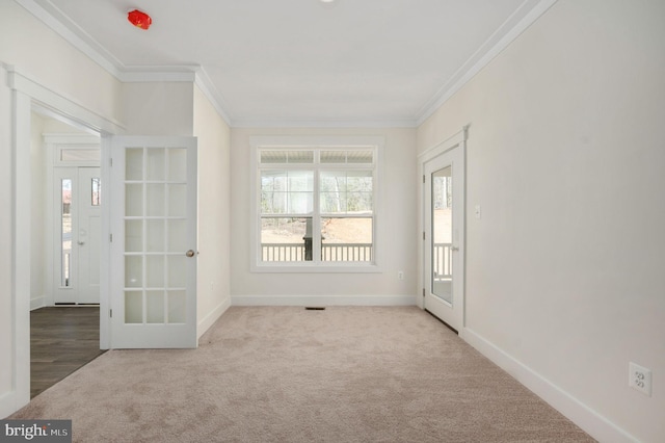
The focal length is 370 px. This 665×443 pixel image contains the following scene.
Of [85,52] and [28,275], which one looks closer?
[28,275]

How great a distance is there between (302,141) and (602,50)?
388 cm

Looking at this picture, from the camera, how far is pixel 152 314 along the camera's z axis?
3.58 meters

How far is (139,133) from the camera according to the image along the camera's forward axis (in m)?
3.64

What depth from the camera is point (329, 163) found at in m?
5.52

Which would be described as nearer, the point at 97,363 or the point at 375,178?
the point at 97,363

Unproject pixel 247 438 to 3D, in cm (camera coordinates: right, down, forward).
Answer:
(-47, 121, 205)

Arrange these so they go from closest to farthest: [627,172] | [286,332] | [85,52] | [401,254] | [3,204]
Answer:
[627,172] → [3,204] → [85,52] → [286,332] → [401,254]

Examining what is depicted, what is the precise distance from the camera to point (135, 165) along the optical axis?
11.7 ft

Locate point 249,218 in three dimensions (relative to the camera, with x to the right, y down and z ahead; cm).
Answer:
(-122, -4, 539)

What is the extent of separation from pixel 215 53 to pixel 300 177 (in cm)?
249

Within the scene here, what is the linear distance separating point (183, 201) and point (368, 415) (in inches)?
100

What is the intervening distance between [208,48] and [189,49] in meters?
0.17

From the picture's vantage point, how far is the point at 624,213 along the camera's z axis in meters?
1.86

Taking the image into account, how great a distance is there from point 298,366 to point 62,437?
1.60 m

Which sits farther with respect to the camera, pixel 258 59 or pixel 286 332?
pixel 286 332

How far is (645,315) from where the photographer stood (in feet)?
5.74

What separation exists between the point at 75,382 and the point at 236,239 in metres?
2.82

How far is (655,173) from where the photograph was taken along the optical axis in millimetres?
1699

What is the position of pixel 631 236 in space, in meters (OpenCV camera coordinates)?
(1.49, 0.08, 1.82)

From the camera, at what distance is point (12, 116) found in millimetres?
2318

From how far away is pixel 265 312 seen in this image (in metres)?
4.92

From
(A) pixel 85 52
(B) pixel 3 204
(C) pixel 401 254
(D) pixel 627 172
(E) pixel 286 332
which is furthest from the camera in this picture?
(C) pixel 401 254
